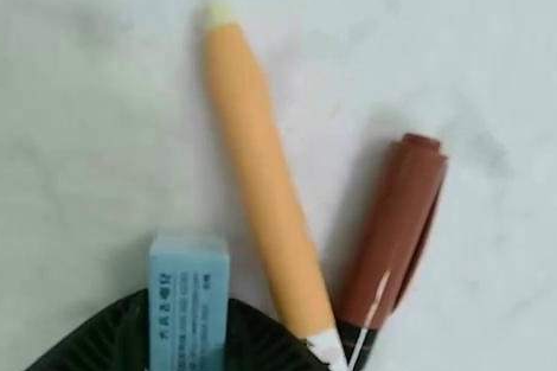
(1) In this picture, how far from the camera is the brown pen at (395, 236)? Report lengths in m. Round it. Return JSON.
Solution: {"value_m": 0.13}
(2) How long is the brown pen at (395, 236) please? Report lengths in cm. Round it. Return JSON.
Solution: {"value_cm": 6}
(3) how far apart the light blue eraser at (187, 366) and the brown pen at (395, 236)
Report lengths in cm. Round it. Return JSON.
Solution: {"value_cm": 6}
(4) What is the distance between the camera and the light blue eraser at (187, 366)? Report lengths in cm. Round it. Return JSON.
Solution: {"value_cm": 12}
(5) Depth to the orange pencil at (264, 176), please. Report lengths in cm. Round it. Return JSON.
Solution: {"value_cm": 12}
